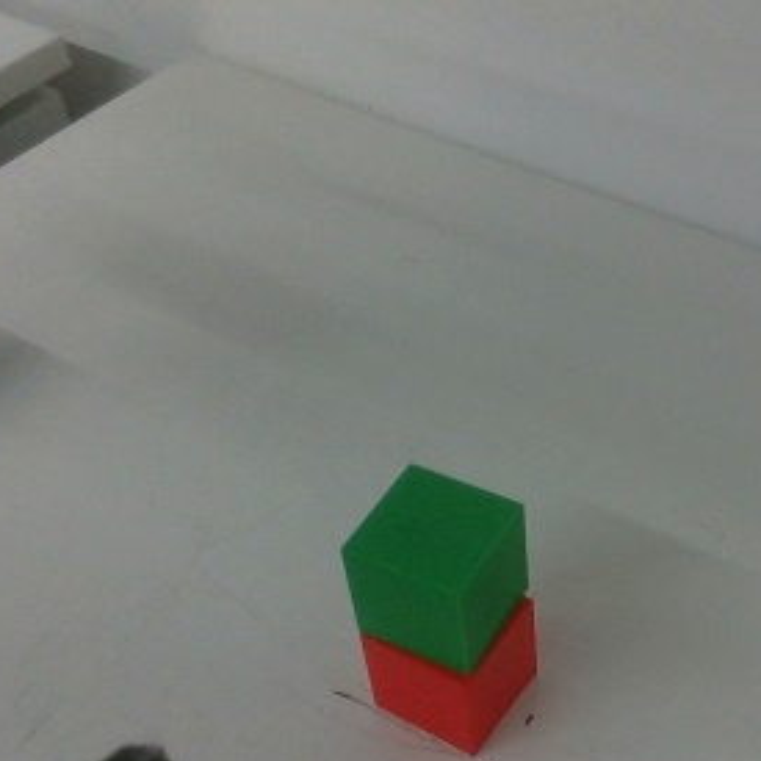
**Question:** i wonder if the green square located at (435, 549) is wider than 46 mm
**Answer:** yes

